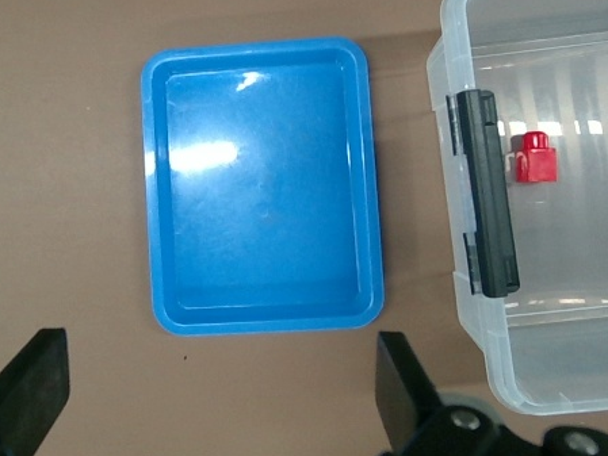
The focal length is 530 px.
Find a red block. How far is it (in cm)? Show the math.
Pixel: (538, 158)
Endpoints: (536, 131), (536, 181)
Size in the image = 181 - 131 = 50 px
True size: about 5.6 cm
Depth = focal length * true size / size in the image = 530 * 5.6 / 50 = 59.4 cm
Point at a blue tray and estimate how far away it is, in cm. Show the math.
Pixel: (260, 177)
Endpoints: (253, 44), (270, 330)
Size in the image = sqrt((270 - 253)^2 + (330 - 44)^2) = 287 px
True size: about 32.9 cm
Depth = focal length * true size / size in the image = 530 * 32.9 / 287 = 60.8 cm
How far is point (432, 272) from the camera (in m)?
0.614
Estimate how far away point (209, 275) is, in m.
0.627
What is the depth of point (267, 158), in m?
0.630
